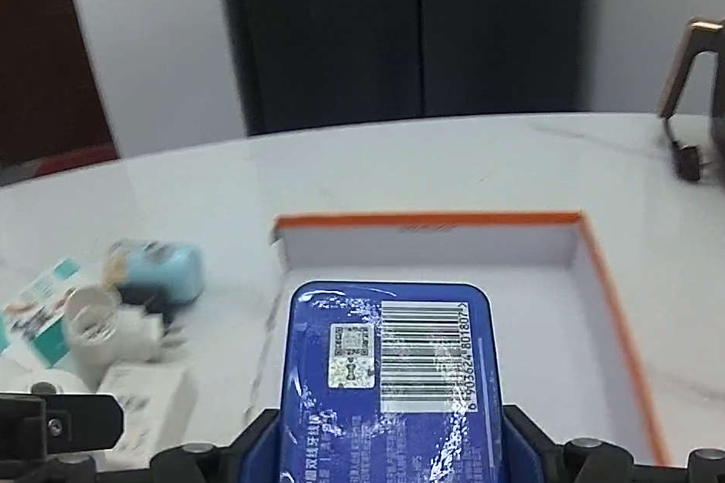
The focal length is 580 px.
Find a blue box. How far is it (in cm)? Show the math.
Location: (393, 471)
Opposite edges: (280, 430), (501, 433)
Size in pixels = sqrt((501 - 280)^2 + (433 - 430)^2) = 221 px
True size: about 4.9 cm
Depth = focal length * true size / size in pixels = 580 * 4.9 / 221 = 12.9 cm
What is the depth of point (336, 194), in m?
0.53
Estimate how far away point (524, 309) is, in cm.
39.9
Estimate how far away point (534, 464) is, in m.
0.10
